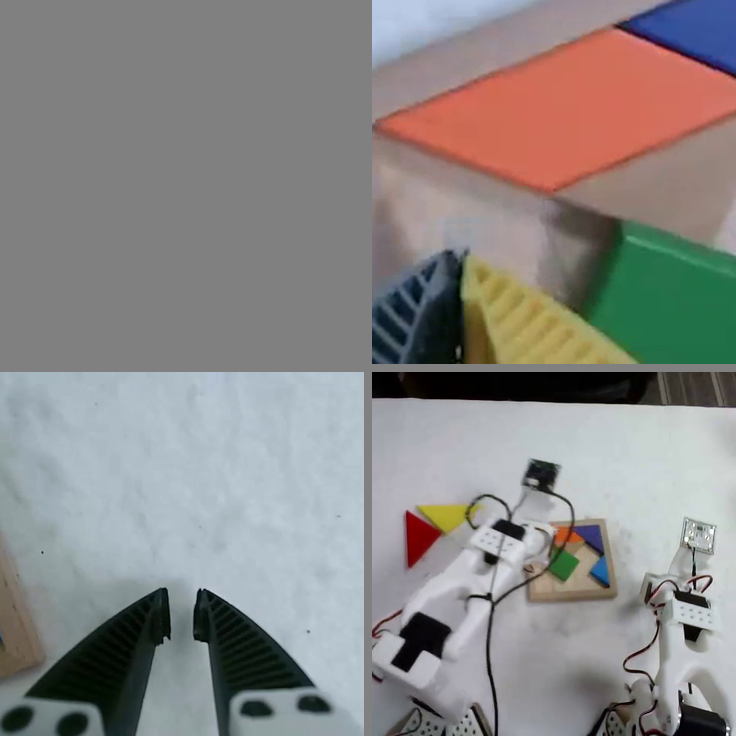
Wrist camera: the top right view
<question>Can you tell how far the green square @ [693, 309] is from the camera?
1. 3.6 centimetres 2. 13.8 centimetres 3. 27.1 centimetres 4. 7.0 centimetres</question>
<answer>2. 13.8 centimetres</answer>
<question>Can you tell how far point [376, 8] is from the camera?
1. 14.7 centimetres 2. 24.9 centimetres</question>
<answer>1. 14.7 centimetres</answer>
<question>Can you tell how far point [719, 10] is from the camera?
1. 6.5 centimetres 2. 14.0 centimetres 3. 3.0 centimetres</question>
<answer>2. 14.0 centimetres</answer>
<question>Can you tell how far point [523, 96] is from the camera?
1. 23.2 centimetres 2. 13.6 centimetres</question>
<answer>2. 13.6 centimetres</answer>
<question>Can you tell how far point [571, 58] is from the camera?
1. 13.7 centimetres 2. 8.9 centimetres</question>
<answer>1. 13.7 centimetres</answer>
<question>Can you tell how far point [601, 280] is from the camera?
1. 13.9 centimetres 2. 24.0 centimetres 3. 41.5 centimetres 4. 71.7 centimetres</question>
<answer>1. 13.9 centimetres</answer>
